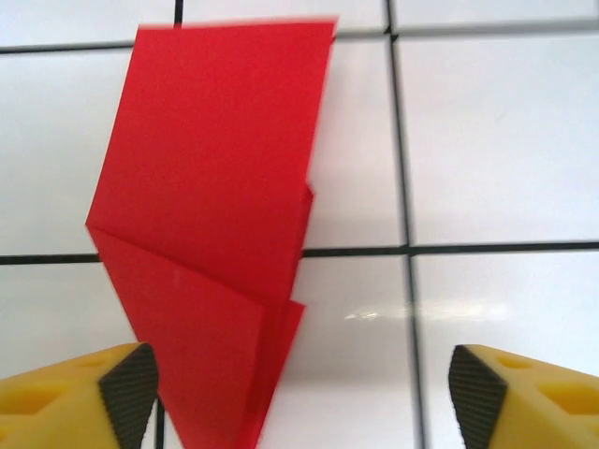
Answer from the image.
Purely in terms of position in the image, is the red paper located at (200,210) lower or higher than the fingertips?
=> higher
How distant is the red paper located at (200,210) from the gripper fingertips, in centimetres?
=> 8.5
